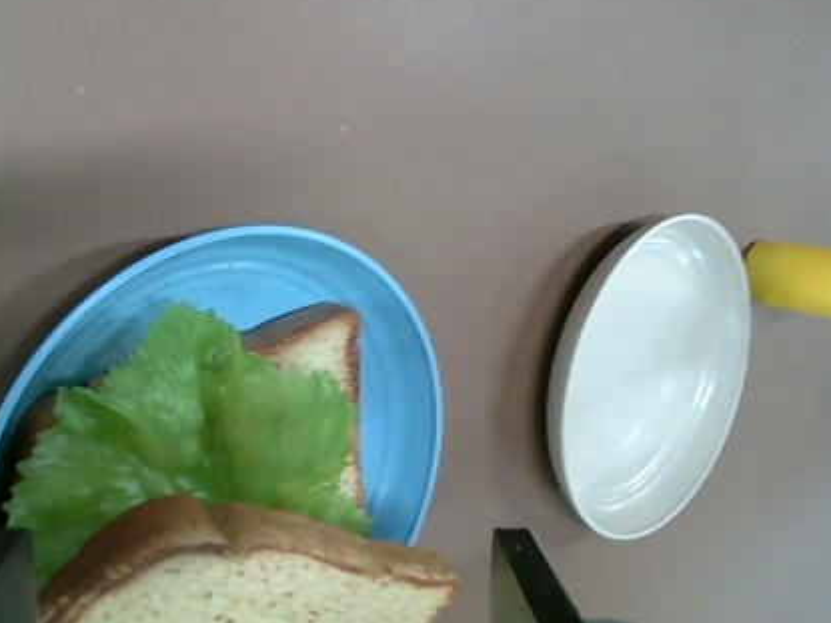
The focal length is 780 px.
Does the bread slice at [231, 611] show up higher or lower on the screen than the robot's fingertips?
Lower
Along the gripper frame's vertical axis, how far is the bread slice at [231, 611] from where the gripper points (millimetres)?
Down: 57 mm
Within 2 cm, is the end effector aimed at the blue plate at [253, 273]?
No
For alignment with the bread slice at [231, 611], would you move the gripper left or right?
Left
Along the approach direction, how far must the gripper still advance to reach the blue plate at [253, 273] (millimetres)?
142 mm
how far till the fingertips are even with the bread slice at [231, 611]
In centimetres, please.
7.3 cm
